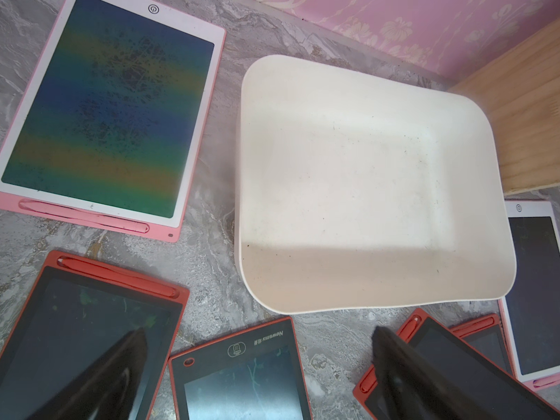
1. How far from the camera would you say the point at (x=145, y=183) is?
Roughly 257 mm from the viewpoint.
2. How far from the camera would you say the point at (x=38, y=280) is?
Roughly 210 mm from the viewpoint.
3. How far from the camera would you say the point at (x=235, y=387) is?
Roughly 258 mm from the viewpoint.
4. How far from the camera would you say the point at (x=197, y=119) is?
Roughly 289 mm from the viewpoint.
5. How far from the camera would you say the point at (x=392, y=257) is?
Roughly 355 mm from the viewpoint.
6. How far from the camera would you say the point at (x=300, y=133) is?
Roughly 338 mm from the viewpoint.
